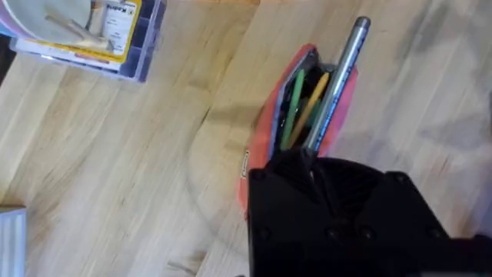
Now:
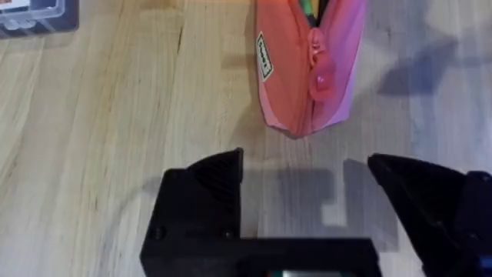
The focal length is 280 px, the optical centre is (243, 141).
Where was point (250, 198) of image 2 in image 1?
[208, 236]
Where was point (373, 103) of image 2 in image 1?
hidden
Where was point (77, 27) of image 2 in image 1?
[144, 82]
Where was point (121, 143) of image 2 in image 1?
[147, 171]
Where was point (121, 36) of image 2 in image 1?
[169, 99]
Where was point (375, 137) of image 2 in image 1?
hidden
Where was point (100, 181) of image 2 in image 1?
[128, 189]
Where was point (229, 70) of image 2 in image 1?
[228, 150]
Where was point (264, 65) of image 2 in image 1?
[243, 169]
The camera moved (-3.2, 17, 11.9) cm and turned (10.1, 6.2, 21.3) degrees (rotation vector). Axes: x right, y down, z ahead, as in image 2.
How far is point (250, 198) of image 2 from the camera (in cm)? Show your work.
Match in image 1: (208, 236)
Lens distortion: small
With the camera's turn undone = (208, 236) rotated by (-10.1, -6.2, -21.3) degrees = (224, 309)
Parallax in y = 309 − 198 = 111 px
Pixels from centre = 309 − 141 = 168 px
Depth = (focal length × move down − pixels from centre × move ahead) / parallax = (280 × 17 − 168 × 11.9) / 111 = (4760 − 1999.2) / 111 = 2760.8 / 111 = 24.9 cm
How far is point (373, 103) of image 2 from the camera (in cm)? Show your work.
Match in image 1: hidden, so can't triangulate
Estimated depth ≈ 26.8 cm
